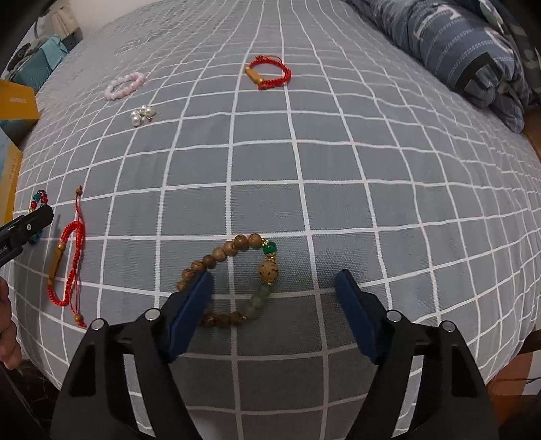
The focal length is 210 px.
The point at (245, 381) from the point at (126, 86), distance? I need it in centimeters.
~36.7 centimeters

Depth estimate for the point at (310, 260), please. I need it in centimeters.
~12.3 centimeters

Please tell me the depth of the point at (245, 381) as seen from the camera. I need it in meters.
~0.090 meters

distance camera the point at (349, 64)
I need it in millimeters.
~221 millimeters

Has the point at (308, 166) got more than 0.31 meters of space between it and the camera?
nope

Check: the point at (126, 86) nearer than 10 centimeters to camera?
nope

